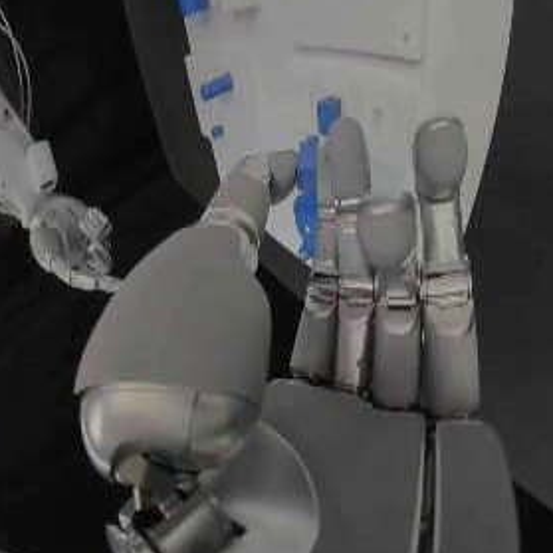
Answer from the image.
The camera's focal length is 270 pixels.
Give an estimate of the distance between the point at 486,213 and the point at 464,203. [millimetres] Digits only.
17
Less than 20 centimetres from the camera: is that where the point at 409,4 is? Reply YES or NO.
YES
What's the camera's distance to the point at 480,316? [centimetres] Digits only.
19
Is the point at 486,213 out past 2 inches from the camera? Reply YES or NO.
YES
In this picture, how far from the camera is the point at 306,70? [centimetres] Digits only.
19
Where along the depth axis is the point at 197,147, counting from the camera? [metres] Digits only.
0.49
